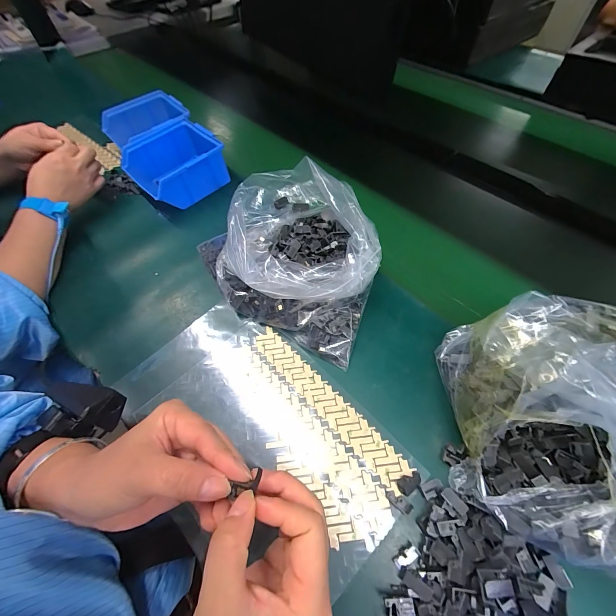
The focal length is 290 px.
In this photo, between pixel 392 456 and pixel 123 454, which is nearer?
pixel 123 454

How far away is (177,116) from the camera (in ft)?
1.616

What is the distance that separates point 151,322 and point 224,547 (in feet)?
0.967

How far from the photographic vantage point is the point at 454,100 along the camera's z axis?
0.690 m

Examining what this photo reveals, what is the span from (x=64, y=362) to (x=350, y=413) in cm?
33.8

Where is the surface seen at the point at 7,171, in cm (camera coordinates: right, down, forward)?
(-49.1, -22.3, 48.0)

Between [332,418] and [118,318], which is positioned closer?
[332,418]

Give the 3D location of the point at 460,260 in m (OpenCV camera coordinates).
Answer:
(0.212, -0.067, 0.409)

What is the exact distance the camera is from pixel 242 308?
36.1 centimetres

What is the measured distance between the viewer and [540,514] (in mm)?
211

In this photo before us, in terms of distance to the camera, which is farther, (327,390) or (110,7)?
(110,7)

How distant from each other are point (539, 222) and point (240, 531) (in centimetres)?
61.0

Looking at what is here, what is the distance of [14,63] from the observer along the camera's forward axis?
2.378 ft

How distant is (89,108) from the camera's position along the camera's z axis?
664mm

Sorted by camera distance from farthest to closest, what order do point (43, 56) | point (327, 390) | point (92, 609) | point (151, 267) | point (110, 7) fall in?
1. point (110, 7)
2. point (43, 56)
3. point (151, 267)
4. point (327, 390)
5. point (92, 609)

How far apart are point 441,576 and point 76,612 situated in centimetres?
26.0

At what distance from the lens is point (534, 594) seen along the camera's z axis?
21.9 cm

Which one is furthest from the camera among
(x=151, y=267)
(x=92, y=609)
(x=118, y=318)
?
(x=151, y=267)

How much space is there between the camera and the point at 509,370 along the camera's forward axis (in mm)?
242

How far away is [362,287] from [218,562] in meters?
0.239

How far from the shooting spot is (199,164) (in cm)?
44.4

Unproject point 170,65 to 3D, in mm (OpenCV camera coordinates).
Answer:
(-400, -705, 860)

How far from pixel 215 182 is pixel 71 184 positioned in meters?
0.199
